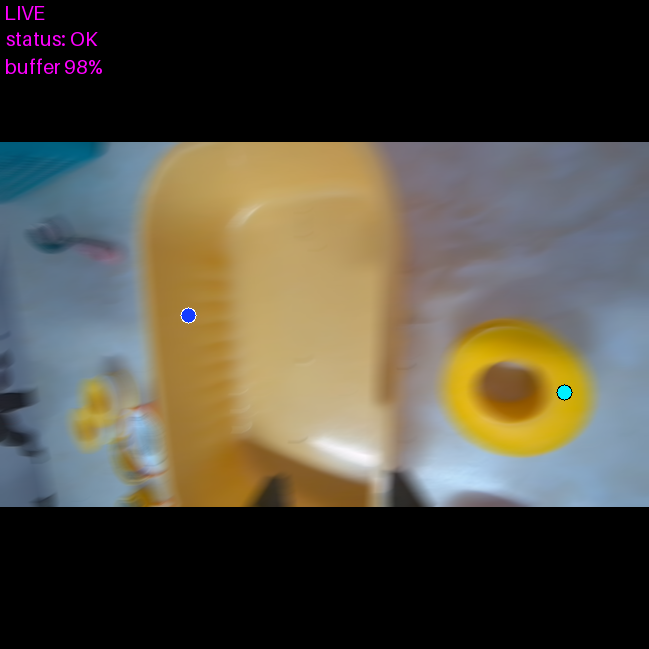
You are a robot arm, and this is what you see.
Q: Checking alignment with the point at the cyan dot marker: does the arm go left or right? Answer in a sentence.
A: Relative to my fingers, the point at the cyan dot marker is on my right.
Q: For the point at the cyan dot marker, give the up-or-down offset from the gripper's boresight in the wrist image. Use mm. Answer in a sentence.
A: Relative to where the jaws point in the wrist view, the point at the cyan dot marker is 14 millimeters up.
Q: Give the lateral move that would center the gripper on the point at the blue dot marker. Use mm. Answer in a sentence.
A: To line the gripper up with the point at the blue dot marker, it needs to move 111 millimeters to the left.
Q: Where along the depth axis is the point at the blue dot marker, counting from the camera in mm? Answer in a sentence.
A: Seen from the camera, the point at the blue dot marker lies at a depth of 204 millimeters.
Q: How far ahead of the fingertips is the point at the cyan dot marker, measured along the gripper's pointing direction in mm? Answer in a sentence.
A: Projected onto the approach axis, the distance from the fingertips to the point at the cyan dot marker comes to 34 millimeters.
